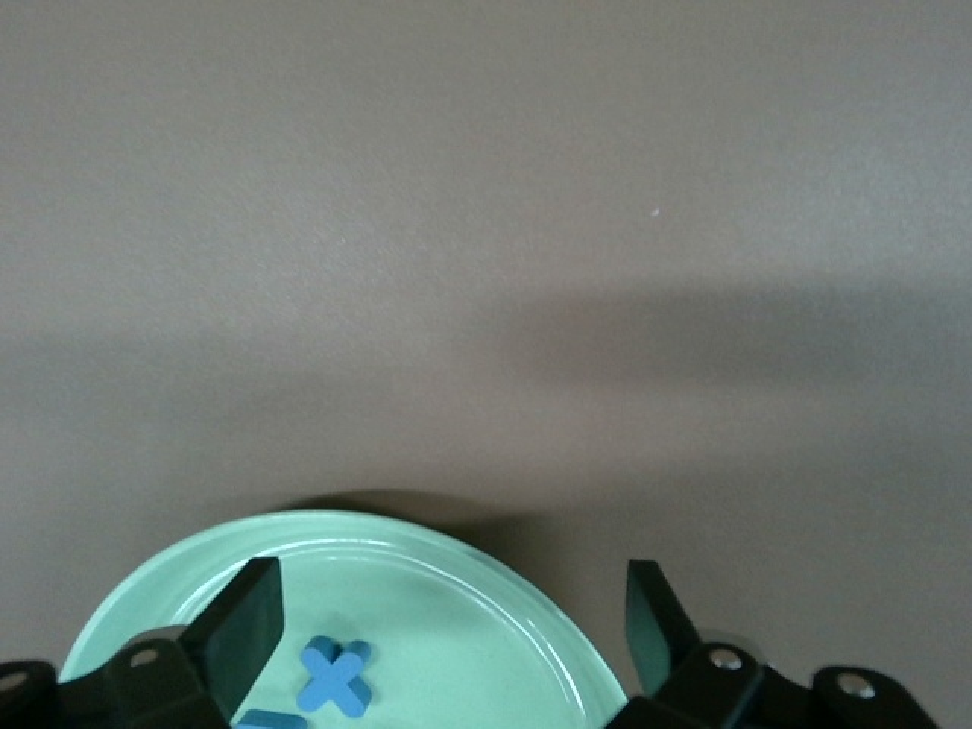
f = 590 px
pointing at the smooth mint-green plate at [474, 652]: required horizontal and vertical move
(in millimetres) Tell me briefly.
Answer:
The move is 5 millimeters right and 37 millimeters down.
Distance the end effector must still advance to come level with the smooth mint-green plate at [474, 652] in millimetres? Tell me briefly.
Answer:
Roughly 33 millimeters ahead of the tips.
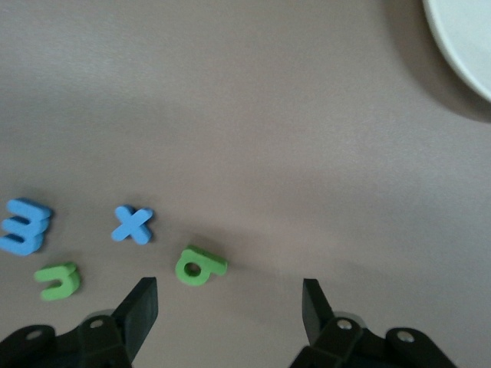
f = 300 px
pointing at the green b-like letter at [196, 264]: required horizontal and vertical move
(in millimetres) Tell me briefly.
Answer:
The move is 25 millimeters left and 5 millimeters up.
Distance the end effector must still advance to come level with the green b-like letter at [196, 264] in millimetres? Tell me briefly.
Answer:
Roughly 44 millimeters ahead of the tips.
